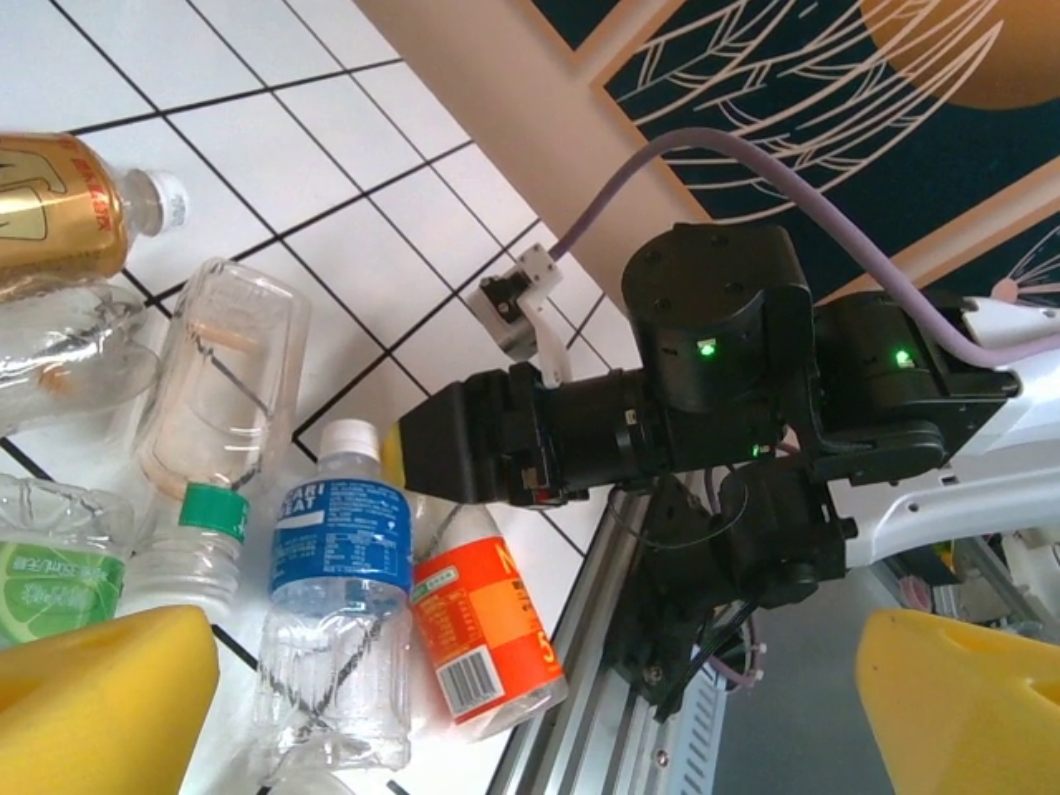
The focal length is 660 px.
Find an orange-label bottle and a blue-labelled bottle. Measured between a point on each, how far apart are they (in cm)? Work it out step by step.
Orange-label bottle: pixel (491, 653), depth ≈ 30.6 cm
Blue-labelled bottle: pixel (322, 542), depth ≈ 28.3 cm
Offset across the image ≈ 9.2 cm
Depth offset = 30.6 − 28.3 = 2.3 cm
Distance = √(offset across the image² + depth offset²) = √(9.2² + 2.3²) = 9.5 cm
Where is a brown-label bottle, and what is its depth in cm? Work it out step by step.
Location: (63, 236)
Opposite edges: (64, 134), (64, 284)
Apparent size = 284 − 134 = 150 px
Physical size ≈ 6.4 cm
Distance from the camera = focal length × physical size ÷ apparent size = 660 × 6.4 ÷ 150 = 28.2 cm
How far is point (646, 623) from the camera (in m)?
0.456
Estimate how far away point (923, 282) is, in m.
0.627
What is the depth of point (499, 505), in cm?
43.4
